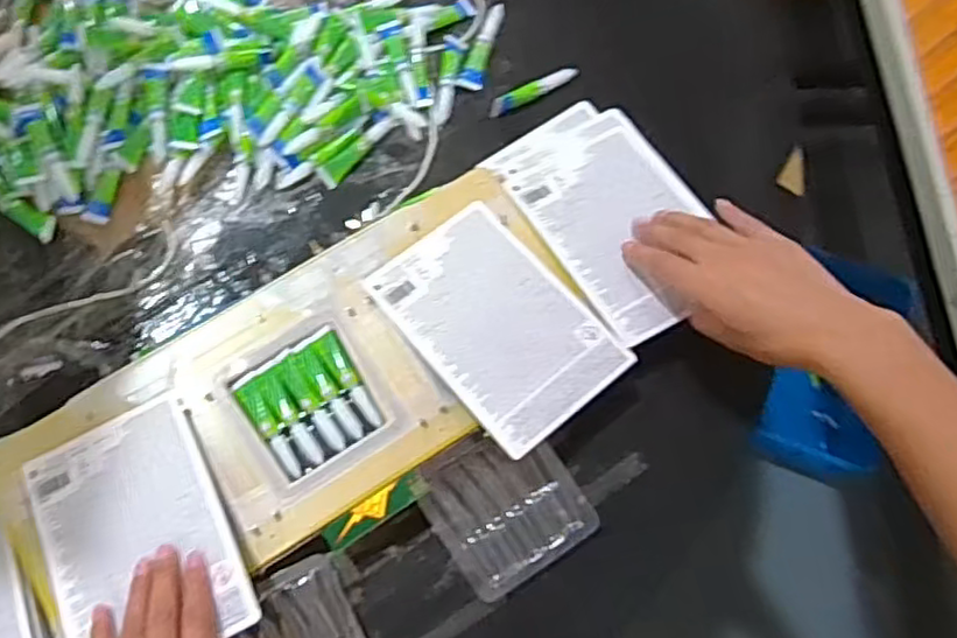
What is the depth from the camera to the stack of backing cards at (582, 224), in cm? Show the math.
Edge pixels: (526, 134), (677, 321)
Physical span parallel to the image plane ≈ 18.6 cm
Apparent span = √((677 − 526)² + (321 − 134)²) = 240 px
Focal length ≈ 770 px
Distance = focal length × physical span / apparent span = 770 × 18.6 / 240 = 59.7 cm
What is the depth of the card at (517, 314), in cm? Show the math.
Edge pixels: (421, 238), (576, 413)
Physical span parallel to the image plane ≈ 16.8 cm
Apparent span = √((576 − 421)² + (413 − 238)²) = 234 px
Distance = focal length × physical span / apparent span = 770 × 16.8 / 234 = 55.3 cm
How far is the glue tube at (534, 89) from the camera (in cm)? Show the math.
Edge pixels: (489, 112), (578, 70)
Physical span parallel to the image plane ≈ 8.3 cm
Apparent span = √((578 − 489)² + (112 − 70)²) = 98 px
Distance = focal length × physical span / apparent span = 770 × 8.3 / 98 = 65.2 cm
